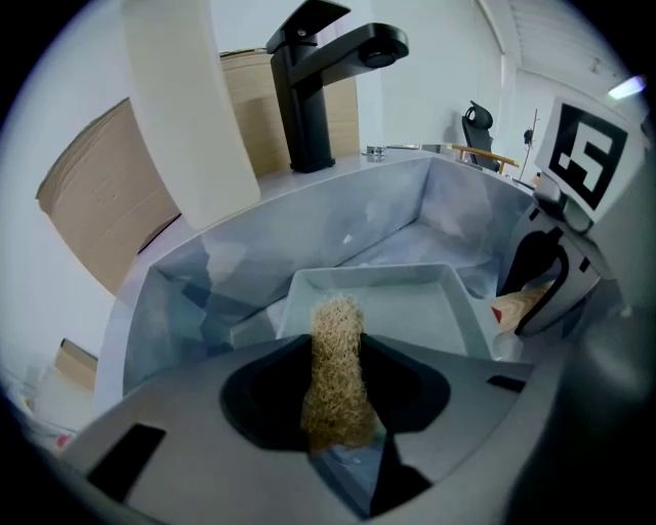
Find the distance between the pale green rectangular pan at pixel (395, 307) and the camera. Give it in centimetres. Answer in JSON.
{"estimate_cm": 17.7}

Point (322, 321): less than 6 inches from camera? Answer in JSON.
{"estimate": true}

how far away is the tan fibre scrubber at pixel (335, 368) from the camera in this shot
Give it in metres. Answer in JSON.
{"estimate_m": 0.082}

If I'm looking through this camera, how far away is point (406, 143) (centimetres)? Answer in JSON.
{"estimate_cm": 63.4}

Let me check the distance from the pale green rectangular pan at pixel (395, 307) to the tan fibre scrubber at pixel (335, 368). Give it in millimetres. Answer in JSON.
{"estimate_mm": 121}

